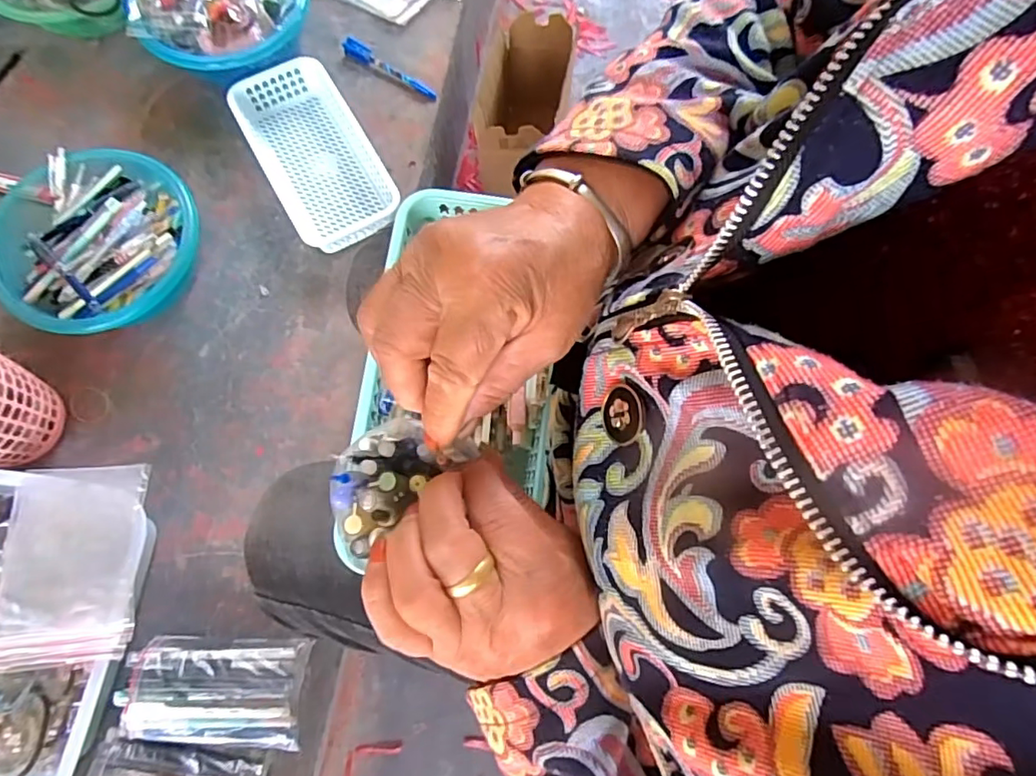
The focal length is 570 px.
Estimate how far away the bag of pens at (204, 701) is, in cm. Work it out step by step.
Edge pixels: (127, 683), (300, 696)
True size ≈ 17.0 cm
Size in the image = √((300 − 127)² + (696 − 683)²) = 173 px
Distance = focal length × true size / size in the image = 570 × 17.0 / 173 = 56.0 cm
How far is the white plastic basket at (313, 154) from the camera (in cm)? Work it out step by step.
Edge pixels: (267, 69), (364, 239)
True size ≈ 25.5 cm
Size in the image = √((364 − 267)² + (239 − 69)²) = 196 px
Distance = focal length × true size / size in the image = 570 × 25.5 / 196 = 74.2 cm
